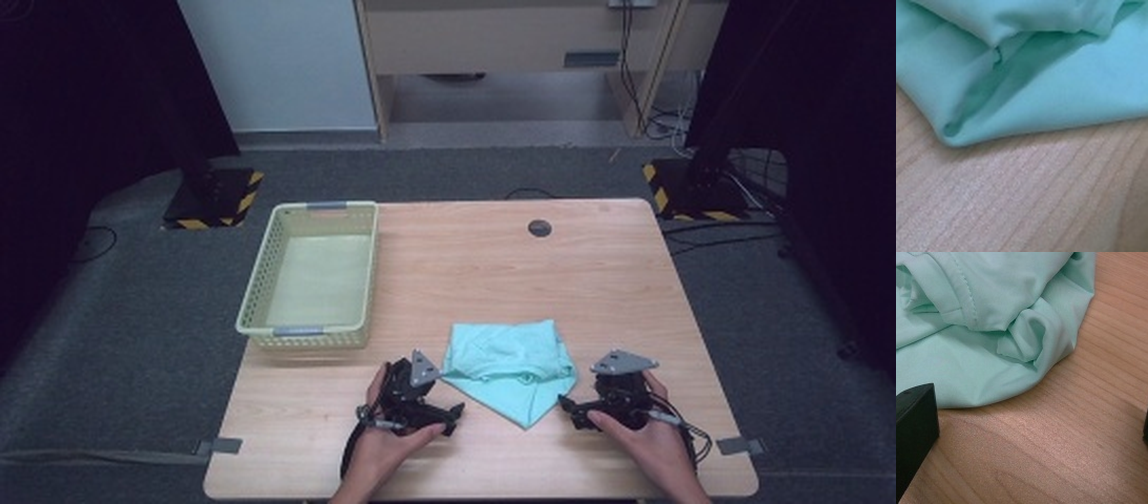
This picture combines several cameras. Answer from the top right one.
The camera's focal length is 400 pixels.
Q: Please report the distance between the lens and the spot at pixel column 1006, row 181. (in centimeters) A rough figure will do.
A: The spot at pixel column 1006, row 181 sits about 10 centimeters away.
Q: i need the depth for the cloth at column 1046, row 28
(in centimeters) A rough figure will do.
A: Approximately 10 centimeters.
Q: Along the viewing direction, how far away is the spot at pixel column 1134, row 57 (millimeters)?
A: Estimated at 123 millimeters.
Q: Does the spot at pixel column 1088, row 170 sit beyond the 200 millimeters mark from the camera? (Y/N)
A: N
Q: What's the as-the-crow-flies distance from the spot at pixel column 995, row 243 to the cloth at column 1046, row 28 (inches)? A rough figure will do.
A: It's about 2 inches.
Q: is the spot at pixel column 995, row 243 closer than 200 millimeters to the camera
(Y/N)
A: Y
